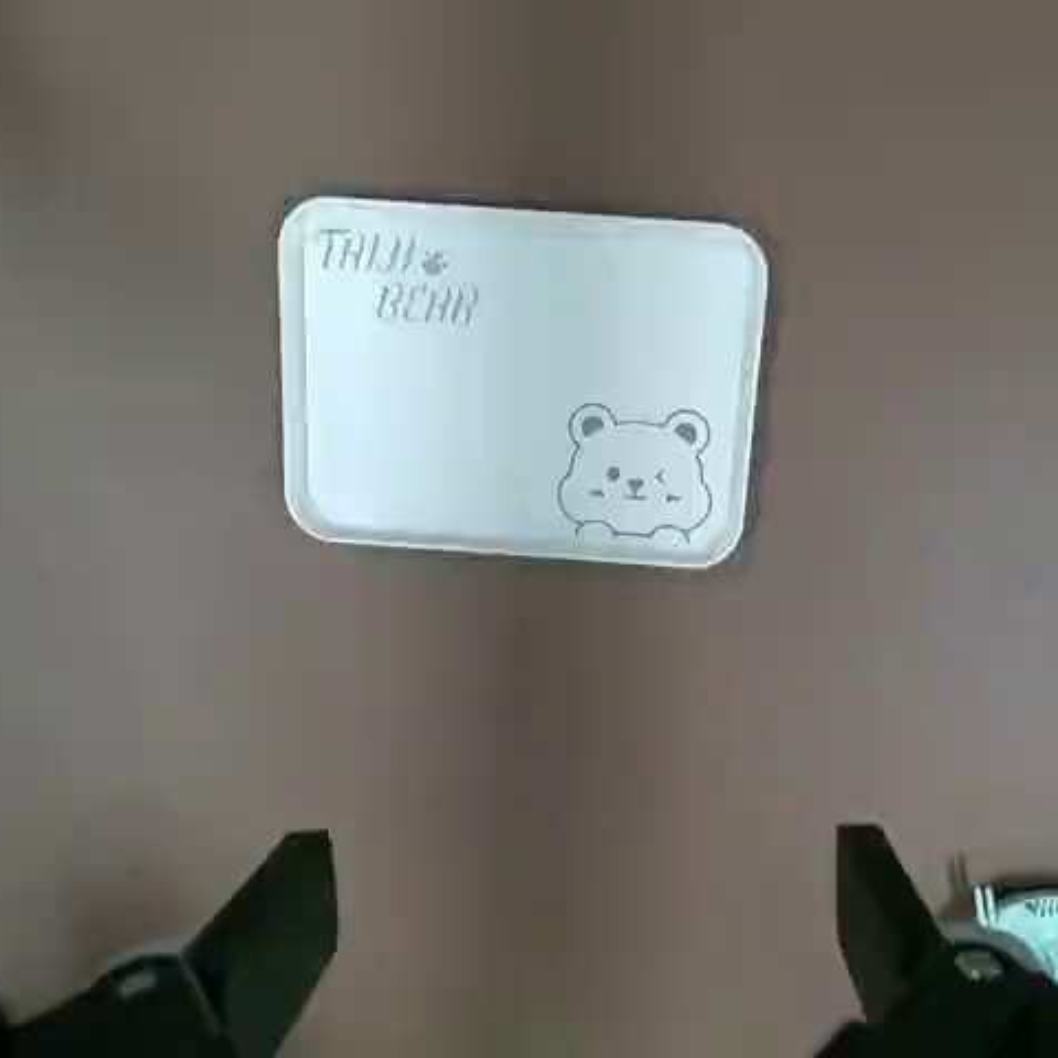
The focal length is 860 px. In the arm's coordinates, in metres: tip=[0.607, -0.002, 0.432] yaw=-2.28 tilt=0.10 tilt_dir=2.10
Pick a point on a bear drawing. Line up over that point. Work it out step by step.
Bear drawing: at (633, 483)
Spot straight below the gripper: (650, 479)
Error right in the image ≈ -0.011 m
Error up in the image ≈ -0.002 m
Image right, in the arm's axes = (cos(yaw), sin(yaw)) = (cos(-2.28), sin(-2.28)) = (-0.651, -0.759)
Image up, in the arm's axes = (-sin(yaw), cos(yaw)) = (0.759, -0.651)
Move = error right × image right + error up × image up = -0.011 × (-0.651, -0.759) + (-0.002) × (0.759, -0.651) = (0.006, 0.010) m
New position = tip + move = (0.607, -0.002) + (0.006, 0.010) = (0.613, 0.008) m
Distance to move = √(0.006² + 0.010²) = 0.012 m
Lined up before the move (within 0.02 m)? 0.012 < 0.02, so yes
